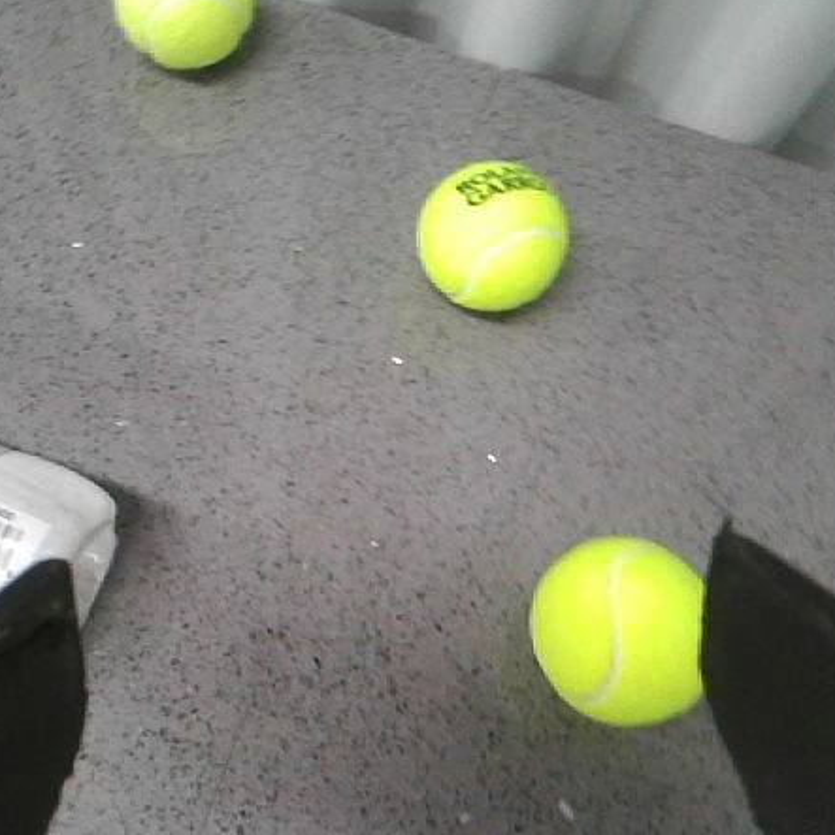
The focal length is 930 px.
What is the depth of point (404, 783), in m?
0.340
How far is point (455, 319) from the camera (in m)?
0.439
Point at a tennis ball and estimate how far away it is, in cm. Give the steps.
Location: (617, 604)
Edge pixels: (615, 724), (618, 538)
Span in pixels = √((618 - 615)² + (724 - 538)²) = 186 px
Physical span ≈ 6.4 cm
Distance = focal length · physical span / span in pixels = 930 · 6.4 / 186 = 32.0 cm
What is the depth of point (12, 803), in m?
0.095
